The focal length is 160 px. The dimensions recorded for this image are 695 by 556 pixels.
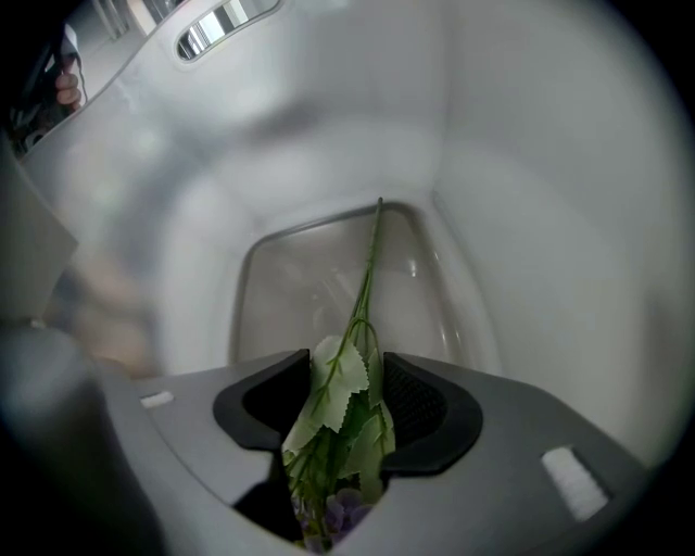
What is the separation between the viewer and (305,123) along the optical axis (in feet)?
0.604

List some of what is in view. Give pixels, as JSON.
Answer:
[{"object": "leafy flower", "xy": [341, 404]}]
